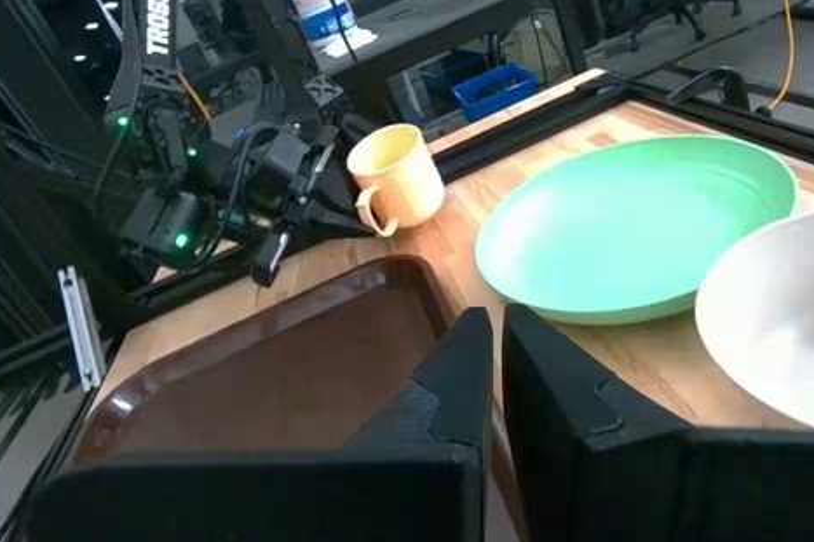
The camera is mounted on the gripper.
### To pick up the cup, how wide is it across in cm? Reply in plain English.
Around 8.3 cm across.

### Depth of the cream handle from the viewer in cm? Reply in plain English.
Looks like 60.5 cm.

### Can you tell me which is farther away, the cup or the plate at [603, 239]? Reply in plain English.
The cup sits farther back.

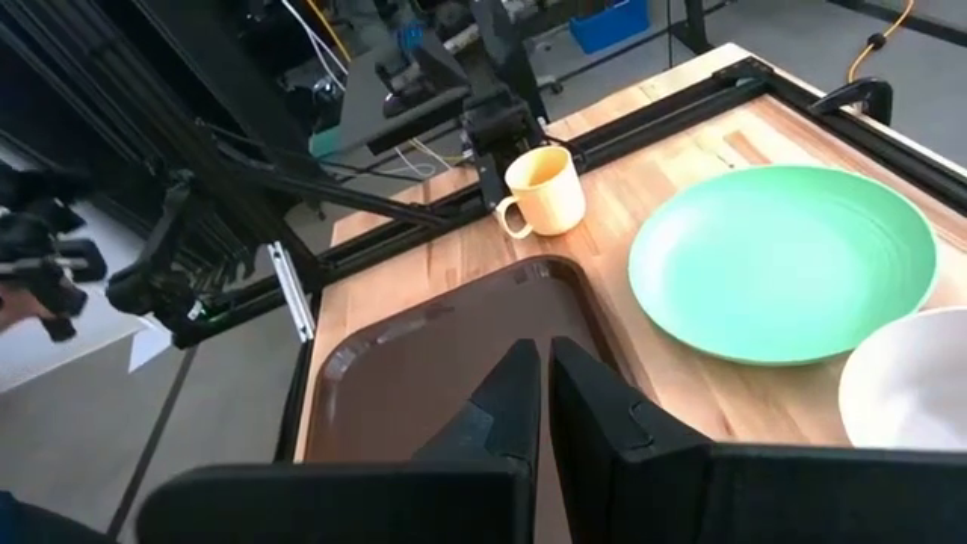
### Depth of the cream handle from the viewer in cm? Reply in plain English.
Looks like 60.6 cm.

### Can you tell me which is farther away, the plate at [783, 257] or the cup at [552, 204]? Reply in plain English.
The cup sits farther back.

